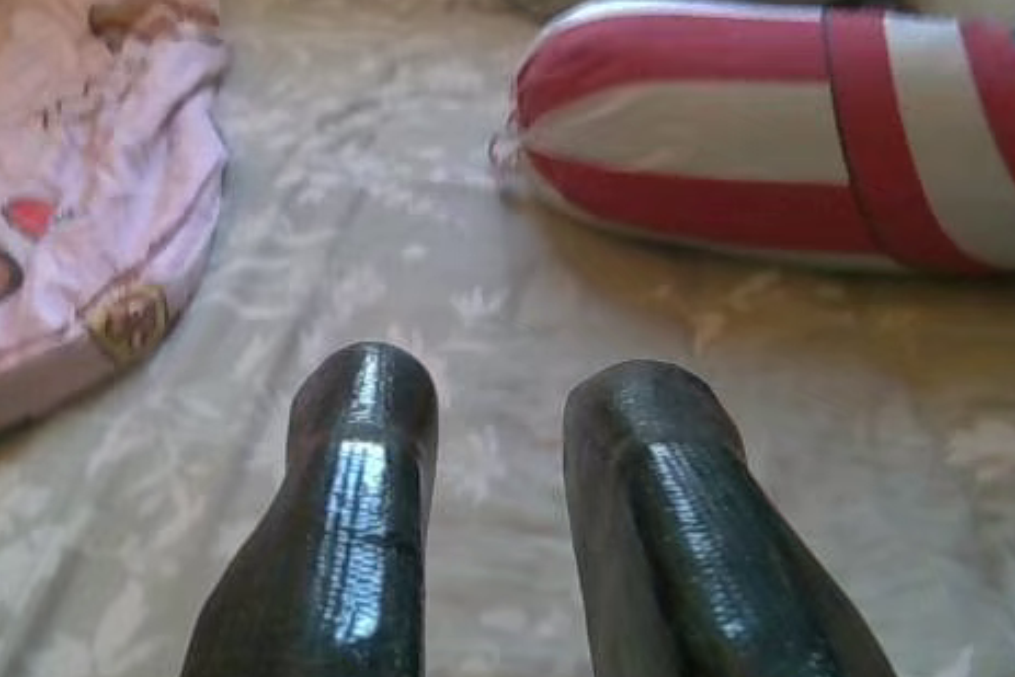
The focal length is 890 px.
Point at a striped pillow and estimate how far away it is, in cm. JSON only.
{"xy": [831, 136], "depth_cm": 65.3}
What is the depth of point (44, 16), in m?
1.007
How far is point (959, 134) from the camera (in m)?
0.639
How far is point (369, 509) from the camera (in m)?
0.070
